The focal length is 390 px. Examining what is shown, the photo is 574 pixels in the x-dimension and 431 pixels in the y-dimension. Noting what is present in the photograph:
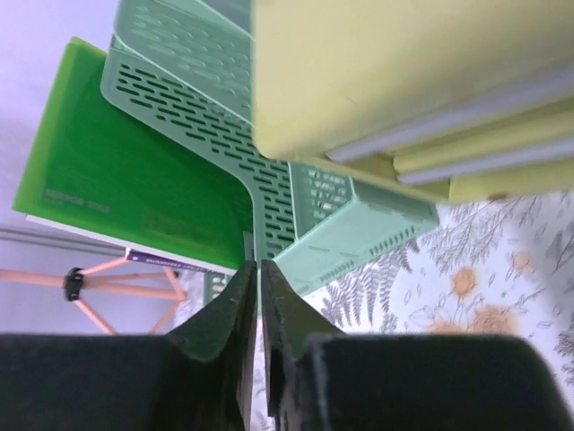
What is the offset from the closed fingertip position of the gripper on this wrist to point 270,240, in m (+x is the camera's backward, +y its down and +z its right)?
(-0.289, 0.008, -0.008)

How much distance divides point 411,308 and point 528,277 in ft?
0.33

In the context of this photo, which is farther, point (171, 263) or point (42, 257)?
point (42, 257)

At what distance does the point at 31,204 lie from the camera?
11.46 inches

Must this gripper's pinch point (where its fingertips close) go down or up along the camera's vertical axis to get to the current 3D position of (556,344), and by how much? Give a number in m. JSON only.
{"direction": "down", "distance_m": 0.058}

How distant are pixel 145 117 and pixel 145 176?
0.253 ft

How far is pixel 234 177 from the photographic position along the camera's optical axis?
0.49m

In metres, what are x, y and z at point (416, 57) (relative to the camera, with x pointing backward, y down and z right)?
(-0.132, -0.053, 0.043)

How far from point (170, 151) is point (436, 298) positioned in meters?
0.31

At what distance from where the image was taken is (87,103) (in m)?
0.38

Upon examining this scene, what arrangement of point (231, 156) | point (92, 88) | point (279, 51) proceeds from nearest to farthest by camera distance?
point (279, 51), point (92, 88), point (231, 156)

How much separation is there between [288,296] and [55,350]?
2.89 inches

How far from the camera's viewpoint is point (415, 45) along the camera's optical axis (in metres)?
0.13

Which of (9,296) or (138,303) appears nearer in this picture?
(9,296)

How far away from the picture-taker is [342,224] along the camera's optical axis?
0.32 metres

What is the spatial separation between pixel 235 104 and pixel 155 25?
0.12m

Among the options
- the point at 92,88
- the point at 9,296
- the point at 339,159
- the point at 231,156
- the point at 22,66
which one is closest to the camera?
the point at 339,159

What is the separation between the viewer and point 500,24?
0.354ft

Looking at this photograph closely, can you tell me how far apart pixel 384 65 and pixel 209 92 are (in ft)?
0.87

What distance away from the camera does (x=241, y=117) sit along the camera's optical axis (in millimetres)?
384

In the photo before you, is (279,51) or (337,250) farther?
(337,250)

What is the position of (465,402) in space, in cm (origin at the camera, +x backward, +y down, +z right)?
(-3.1, 1.5, 1.4)

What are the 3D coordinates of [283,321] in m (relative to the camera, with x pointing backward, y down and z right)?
(-0.085, 0.023, -0.001)

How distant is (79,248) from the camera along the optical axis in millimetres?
983

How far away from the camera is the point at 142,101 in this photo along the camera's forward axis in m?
0.43

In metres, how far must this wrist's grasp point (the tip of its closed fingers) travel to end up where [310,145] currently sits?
0.09

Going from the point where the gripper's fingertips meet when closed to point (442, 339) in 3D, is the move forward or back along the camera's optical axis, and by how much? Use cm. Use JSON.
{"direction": "back", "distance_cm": 11.5}
